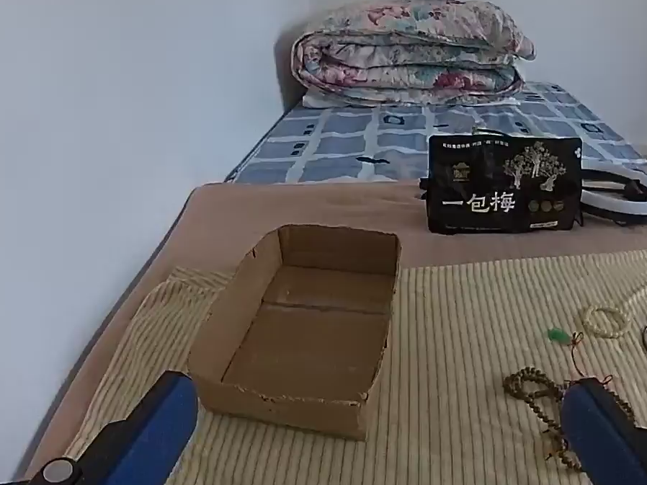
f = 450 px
The physical width of the cardboard box at (292, 342) comes out to 188 mm.
In camera coordinates, the cardboard box at (292, 342) has a depth of 471 mm.
